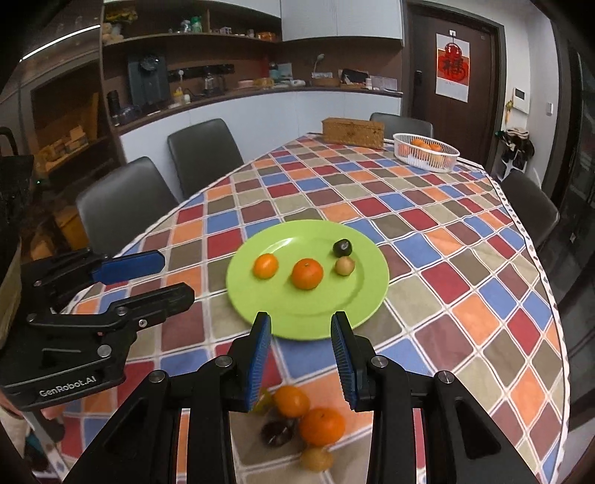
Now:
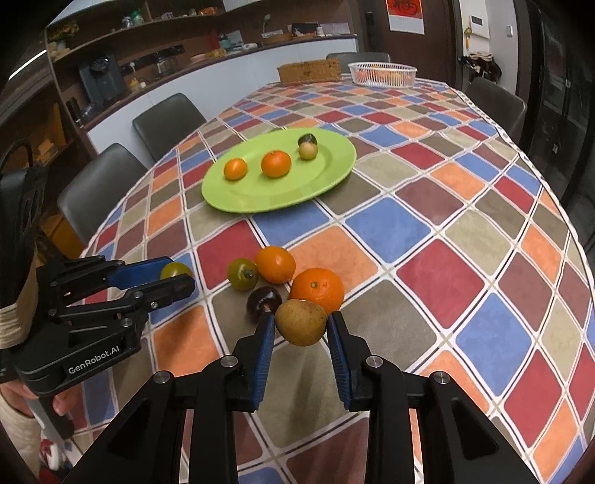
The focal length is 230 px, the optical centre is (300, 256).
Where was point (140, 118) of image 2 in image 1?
[176, 135]
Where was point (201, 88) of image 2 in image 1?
[242, 118]
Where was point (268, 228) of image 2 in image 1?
[289, 351]
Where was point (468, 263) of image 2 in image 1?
hidden
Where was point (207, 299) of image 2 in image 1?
hidden
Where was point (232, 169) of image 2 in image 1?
[262, 266]
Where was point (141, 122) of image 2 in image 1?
[176, 140]
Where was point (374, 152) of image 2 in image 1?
[405, 274]
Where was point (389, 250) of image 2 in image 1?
hidden
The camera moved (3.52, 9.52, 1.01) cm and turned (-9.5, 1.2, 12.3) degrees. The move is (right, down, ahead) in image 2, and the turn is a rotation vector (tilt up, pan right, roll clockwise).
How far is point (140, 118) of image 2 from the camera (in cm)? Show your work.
Match in image 1: (176, 135)
Lens distortion: too large to triangulate
Estimated depth ≈ 71.4 cm
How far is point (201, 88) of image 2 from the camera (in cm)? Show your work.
Match in image 1: (242, 118)
Lens distortion: too large to triangulate
Estimated depth ≈ 103.7 cm
